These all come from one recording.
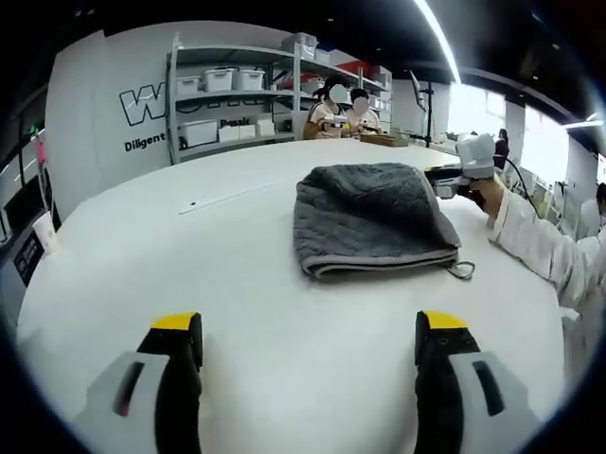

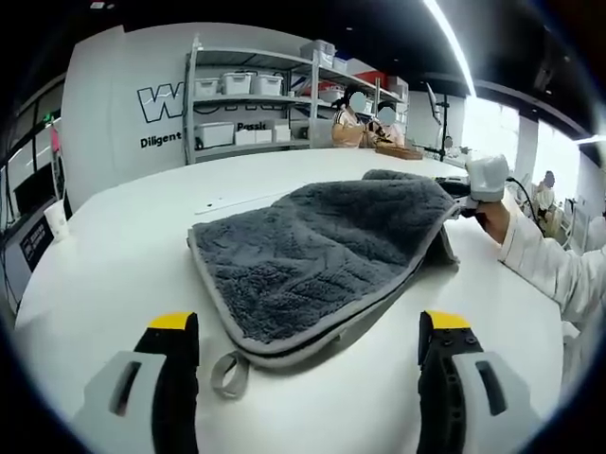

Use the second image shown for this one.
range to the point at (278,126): 93 inches
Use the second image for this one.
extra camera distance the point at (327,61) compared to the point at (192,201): 70 inches
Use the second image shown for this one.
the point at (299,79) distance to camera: 101 inches
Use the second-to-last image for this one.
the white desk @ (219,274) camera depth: 7 inches
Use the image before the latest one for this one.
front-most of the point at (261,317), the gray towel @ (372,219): The point at (261,317)
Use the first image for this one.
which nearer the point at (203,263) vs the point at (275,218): The point at (203,263)
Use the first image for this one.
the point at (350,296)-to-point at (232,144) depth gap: 72 inches
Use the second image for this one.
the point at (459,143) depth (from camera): 159 inches
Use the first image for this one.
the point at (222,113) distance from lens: 86 inches
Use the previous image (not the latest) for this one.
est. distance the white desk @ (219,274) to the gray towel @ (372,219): 7 inches
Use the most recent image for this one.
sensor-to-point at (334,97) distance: 102 inches
